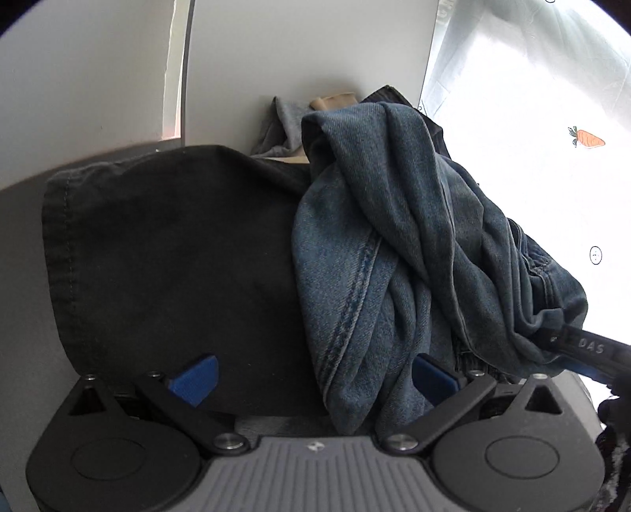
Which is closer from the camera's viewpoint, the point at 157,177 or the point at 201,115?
the point at 157,177

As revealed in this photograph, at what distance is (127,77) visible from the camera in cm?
21.2

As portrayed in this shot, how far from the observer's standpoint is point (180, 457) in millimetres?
51

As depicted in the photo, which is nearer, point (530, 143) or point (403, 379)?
point (403, 379)

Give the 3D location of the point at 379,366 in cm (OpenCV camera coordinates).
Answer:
(4.3, 5.3, 18.5)

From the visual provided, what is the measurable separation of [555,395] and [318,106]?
0.311 m

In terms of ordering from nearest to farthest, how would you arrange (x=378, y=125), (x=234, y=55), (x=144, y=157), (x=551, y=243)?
1. (x=144, y=157)
2. (x=378, y=125)
3. (x=234, y=55)
4. (x=551, y=243)

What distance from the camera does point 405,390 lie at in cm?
18.6

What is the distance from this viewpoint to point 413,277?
0.648 ft

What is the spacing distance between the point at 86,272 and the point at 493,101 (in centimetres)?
56.2

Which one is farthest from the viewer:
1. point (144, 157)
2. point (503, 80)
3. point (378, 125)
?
point (503, 80)

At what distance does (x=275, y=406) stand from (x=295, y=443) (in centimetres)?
14.6

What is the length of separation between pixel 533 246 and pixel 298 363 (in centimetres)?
25.9

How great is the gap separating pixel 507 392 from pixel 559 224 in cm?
45.2

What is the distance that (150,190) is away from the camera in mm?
141

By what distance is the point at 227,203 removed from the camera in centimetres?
16.8

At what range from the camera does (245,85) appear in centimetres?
24.6

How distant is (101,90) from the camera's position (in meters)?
0.205

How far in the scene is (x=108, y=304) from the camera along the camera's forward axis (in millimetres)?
135

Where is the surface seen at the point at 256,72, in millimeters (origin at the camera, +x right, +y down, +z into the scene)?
(-60, -221, 244)

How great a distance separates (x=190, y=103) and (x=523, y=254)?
0.354 metres

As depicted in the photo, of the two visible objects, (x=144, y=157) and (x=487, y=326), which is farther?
(x=487, y=326)

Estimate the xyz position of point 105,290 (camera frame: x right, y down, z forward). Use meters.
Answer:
(-0.116, 0.003, 0.134)
